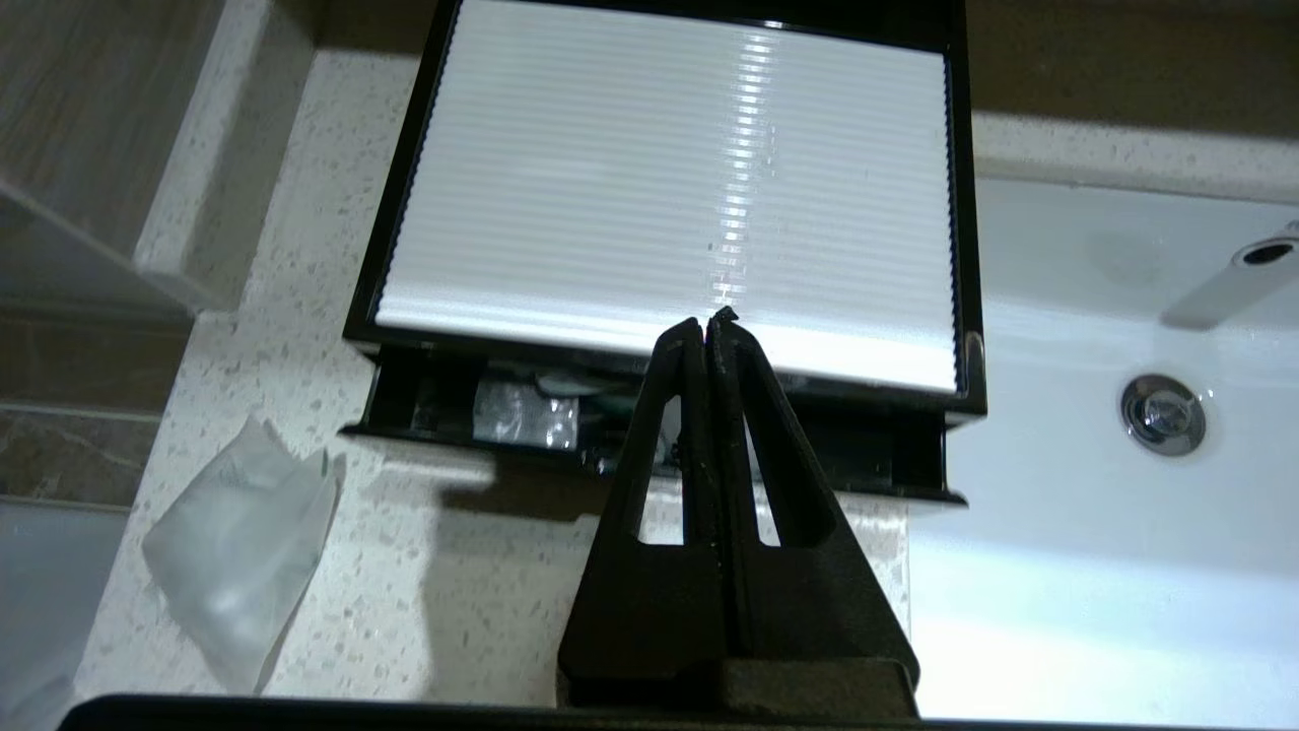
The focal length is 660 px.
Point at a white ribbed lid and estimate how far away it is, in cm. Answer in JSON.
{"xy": [670, 193], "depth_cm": 23.9}
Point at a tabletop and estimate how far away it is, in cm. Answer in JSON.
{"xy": [457, 569], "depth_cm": 25.9}
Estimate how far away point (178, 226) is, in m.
0.257
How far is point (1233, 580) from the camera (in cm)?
40.9
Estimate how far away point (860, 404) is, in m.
0.219
